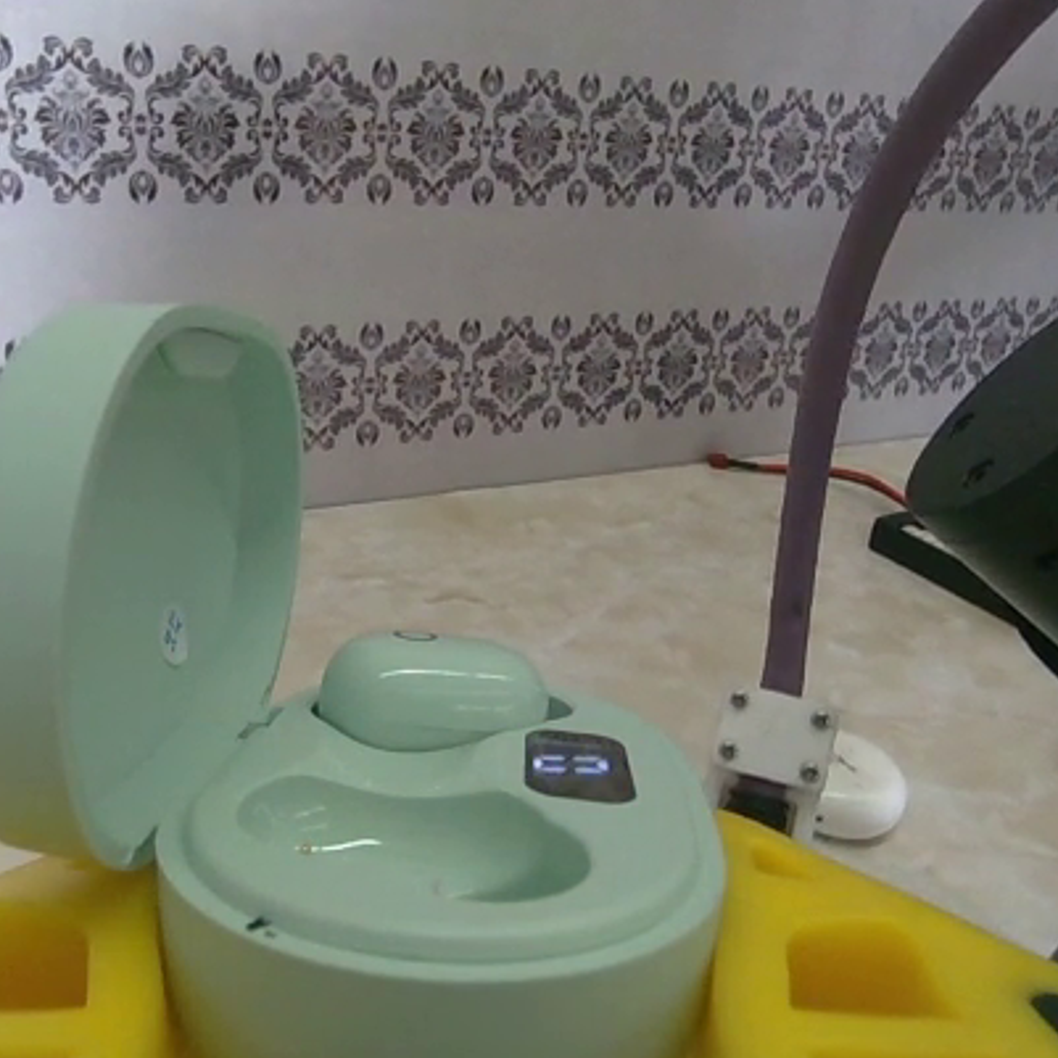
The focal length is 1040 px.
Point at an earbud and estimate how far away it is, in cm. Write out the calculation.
Pixel: (404, 689)
Edge pixels: (320, 692), (547, 692)
Apparent span = 547 − 320 = 227 px
True span ≈ 2.0 cm
Distance = focal length × true span / apparent span = 1040 × 2.0 / 227 = 9.2 cm
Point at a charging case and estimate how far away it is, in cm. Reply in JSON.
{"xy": [423, 937], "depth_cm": 5.7}
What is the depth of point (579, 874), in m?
0.067
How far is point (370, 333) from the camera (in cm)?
56.4
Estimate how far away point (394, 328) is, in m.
0.569
